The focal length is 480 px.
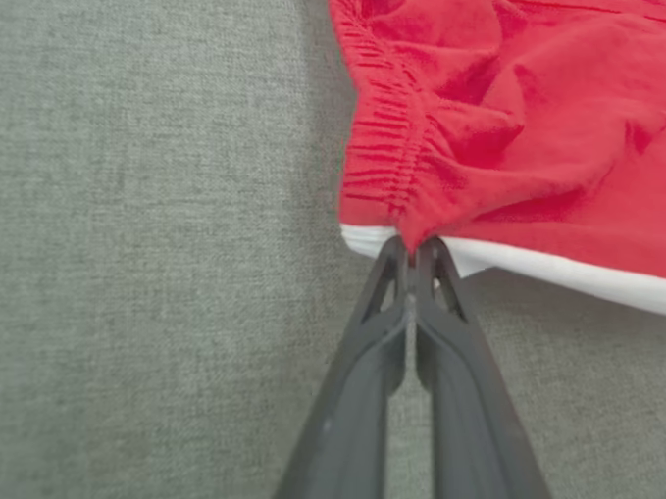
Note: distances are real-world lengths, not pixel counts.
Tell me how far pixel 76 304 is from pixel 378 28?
115 mm

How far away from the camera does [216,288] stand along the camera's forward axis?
118 mm

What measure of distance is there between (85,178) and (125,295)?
30 mm

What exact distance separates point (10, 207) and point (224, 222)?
0.148ft

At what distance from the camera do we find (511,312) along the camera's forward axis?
0.130m

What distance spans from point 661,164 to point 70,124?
0.626ft

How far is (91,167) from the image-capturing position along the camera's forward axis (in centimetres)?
12.1

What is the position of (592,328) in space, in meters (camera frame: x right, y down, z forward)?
(0.076, 0.024, 0.134)

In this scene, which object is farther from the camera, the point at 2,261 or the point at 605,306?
the point at 605,306

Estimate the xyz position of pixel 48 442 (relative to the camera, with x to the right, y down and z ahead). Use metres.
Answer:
(-0.054, 0.037, 0.104)

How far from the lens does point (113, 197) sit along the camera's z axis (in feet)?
0.392

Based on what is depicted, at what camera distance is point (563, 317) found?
0.133m

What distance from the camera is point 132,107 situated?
5.06 inches

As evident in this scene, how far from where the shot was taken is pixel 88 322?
4.36 inches

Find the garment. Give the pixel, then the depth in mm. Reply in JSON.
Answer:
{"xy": [564, 125], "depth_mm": 149}

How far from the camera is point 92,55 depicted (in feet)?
0.433

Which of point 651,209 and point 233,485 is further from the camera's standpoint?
point 651,209

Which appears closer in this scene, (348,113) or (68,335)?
(68,335)
